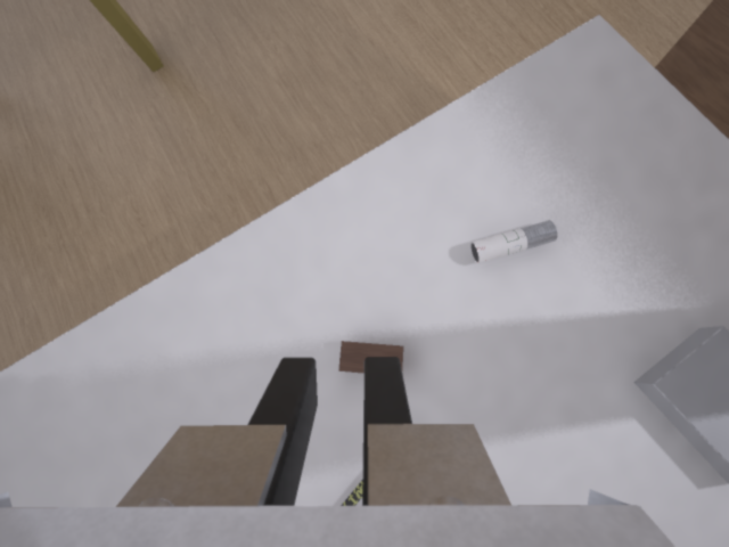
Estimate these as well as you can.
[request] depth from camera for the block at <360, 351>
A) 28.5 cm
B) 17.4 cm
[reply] A) 28.5 cm
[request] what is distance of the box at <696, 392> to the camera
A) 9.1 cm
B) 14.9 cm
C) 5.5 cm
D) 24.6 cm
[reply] D) 24.6 cm
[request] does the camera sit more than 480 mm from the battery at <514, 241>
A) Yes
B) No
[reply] B) No
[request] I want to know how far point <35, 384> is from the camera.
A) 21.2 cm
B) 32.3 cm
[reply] B) 32.3 cm
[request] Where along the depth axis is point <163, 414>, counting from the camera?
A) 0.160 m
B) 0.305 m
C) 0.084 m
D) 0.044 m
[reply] B) 0.305 m
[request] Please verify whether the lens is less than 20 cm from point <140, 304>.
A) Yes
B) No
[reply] B) No
